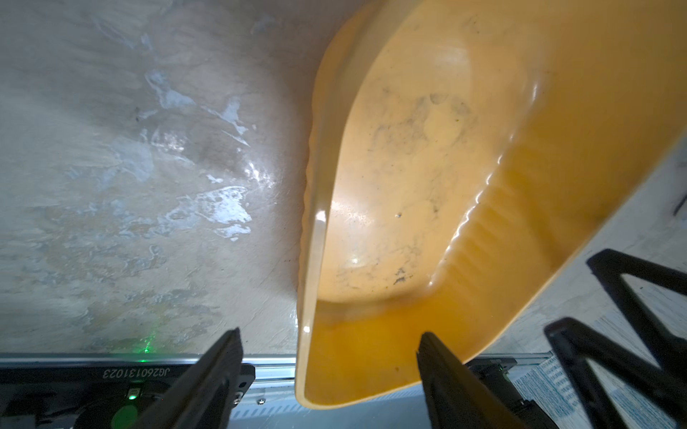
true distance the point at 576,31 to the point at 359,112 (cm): 12
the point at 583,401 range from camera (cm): 12
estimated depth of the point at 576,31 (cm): 12
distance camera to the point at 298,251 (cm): 17
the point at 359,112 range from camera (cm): 12
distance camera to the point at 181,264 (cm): 15
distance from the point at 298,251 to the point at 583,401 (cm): 17
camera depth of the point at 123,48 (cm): 9
